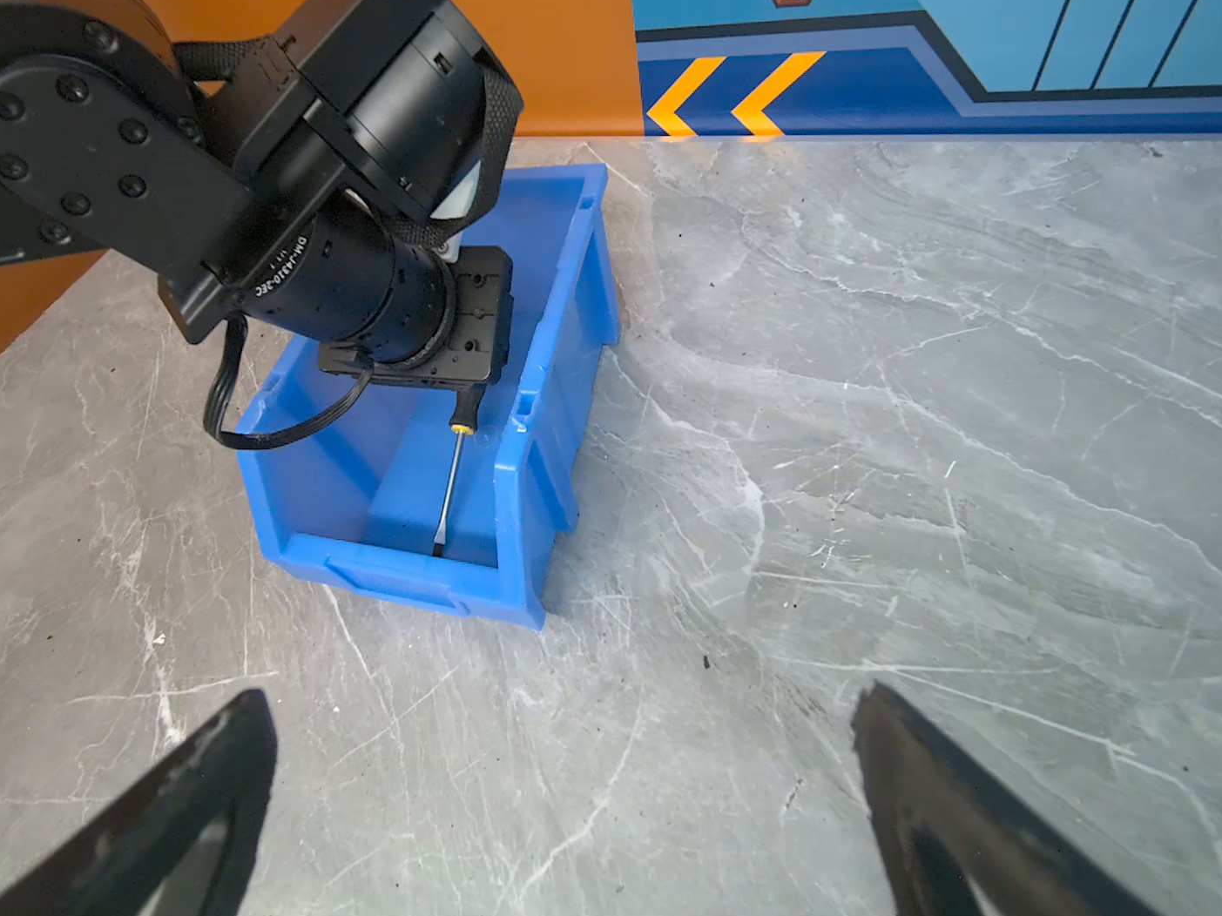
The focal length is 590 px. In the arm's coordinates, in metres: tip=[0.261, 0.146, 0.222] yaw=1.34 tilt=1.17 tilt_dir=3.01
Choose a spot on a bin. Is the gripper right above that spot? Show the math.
Bin: at (516, 437)
Where the gripper would land: (667, 829)
Gap right in the picture ≈ -0.041 m
Gap up in the picture ≈ 0.122 m
Picture right, in the arm's axes = (cos(yaw), sin(yaw)) = (cos(1.34), sin(1.34)) = (0.229, 0.973)
Picture up, in the arm's axes = (-sin(yaw), cos(yaw)) = (-0.973, 0.229)
Move = gap right · picture right + gap up · picture up = -0.041 · (0.229, 0.973) + 0.122 · (-0.973, 0.229) = (-0.128, -0.012) m
Target = tip + move = (0.261, 0.146) + (-0.128, -0.012) = (0.133, 0.134) m
Distance to move = √((-0.128)² + (-0.012)²) = 0.129 m
Lined up (within 0.02 m)? 0.129 ≥ 0.02, so no
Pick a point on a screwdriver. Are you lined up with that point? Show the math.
Screwdriver: at (449, 483)
Where the gripper would land: (667, 829)
Gap right in the picture ≈ -0.116 m
Gap up in the picture ≈ 0.168 m
Picture right, in the arm's axes = (cos(yaw), sin(yaw)) = (cos(1.34), sin(1.34)) = (0.229, 0.973)
Picture up, in the arm's axes = (-sin(yaw), cos(yaw)) = (-0.973, 0.229)
Move = gap right · picture right + gap up · picture up = -0.116 · (0.229, 0.973) + 0.168 · (-0.973, 0.229) = (-0.190, -0.074) m
Target = tip + move = (0.261, 0.146) + (-0.190, -0.074) = (0.071, 0.072) m
Distance to move = √((-0.190)² + (-0.074)²) = 0.204 m
Lined up (within 0.02 m)? 0.204 ≥ 0.02, so no
